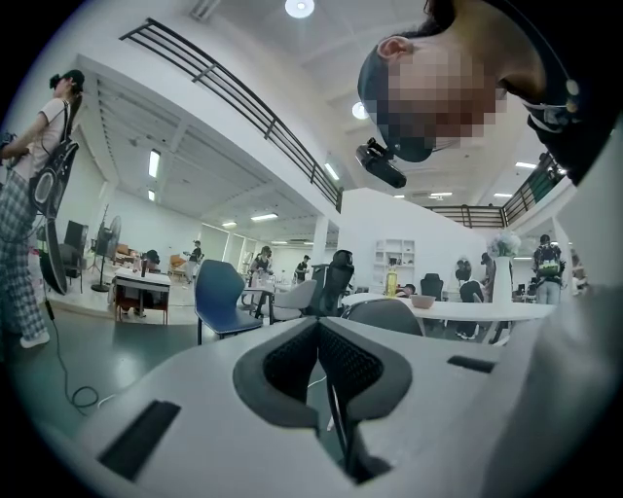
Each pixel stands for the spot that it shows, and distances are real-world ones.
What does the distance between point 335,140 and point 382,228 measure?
3.266 m

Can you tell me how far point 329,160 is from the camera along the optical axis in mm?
5041

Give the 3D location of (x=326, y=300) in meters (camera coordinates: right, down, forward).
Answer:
(0.134, 0.571, 1.470)

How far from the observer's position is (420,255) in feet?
9.511

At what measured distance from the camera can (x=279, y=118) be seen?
2.520 metres

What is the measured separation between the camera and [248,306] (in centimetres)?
216.0

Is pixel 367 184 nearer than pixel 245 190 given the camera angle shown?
No

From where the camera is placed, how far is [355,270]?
351.0cm

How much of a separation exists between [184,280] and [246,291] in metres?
4.306

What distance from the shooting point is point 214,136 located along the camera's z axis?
1446 mm

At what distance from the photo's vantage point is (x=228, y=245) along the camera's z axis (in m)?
5.942

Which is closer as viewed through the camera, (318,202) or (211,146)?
(211,146)

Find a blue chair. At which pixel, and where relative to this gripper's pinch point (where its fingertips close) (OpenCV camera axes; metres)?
(219,297), offset (-0.753, 0.357, 0.898)

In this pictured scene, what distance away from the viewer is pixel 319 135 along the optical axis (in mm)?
3714

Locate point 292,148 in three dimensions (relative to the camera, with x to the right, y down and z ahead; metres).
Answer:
(-0.464, -2.129, 2.841)

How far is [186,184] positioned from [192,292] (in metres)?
2.908

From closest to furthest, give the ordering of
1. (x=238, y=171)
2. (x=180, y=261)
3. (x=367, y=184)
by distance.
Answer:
(x=238, y=171) → (x=180, y=261) → (x=367, y=184)

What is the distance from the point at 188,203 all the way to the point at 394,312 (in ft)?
20.254
